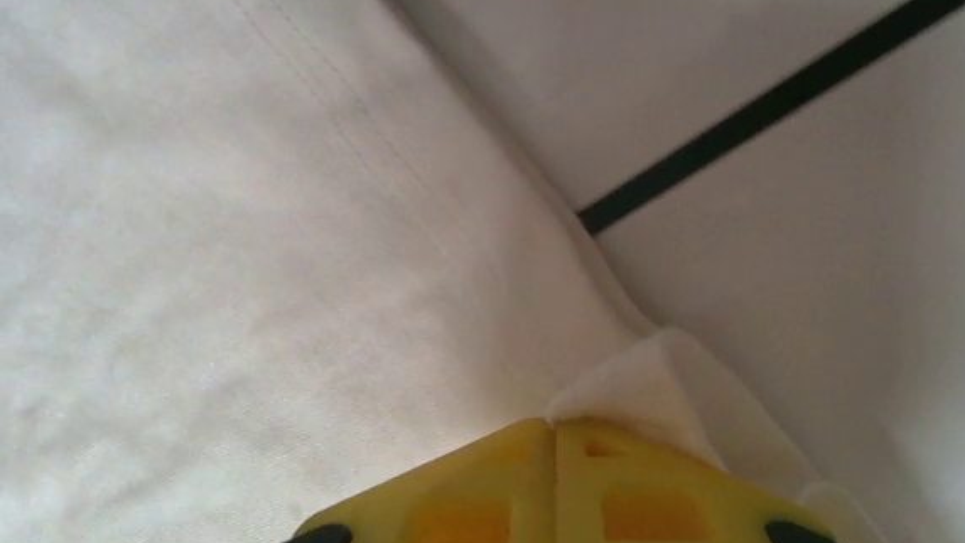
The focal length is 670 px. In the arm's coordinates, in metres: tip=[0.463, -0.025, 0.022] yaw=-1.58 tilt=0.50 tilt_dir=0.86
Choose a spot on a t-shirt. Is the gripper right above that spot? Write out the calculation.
T-shirt: pixel (650, 395)
Where the gripper would land: (574, 428)
Error right in the picture ≈ 0.013 m
Error up in the picture ≈ 0.009 m
Picture right, in the arm's axes = (cos(yaw), sin(yaw)) = (cos(-1.58), sin(-1.58)) = (-0.009, -1.000)
Picture up, in the arm's axes = (-sin(yaw), cos(yaw)) = (1.000, -0.009)
Move = error right × picture right + error up × picture up = 0.013 × (-0.009, -1.000) + 0.009 × (1.000, -0.009) = (0.009, -0.013) m
New position = tip + move = (0.463, -0.025) + (0.009, -0.013) = (0.472, -0.038) m
Distance to move = √(0.009² + (-0.013)²) = 0.016 m
Lined up (within 0.02 m)? 0.016 < 0.02, so yes
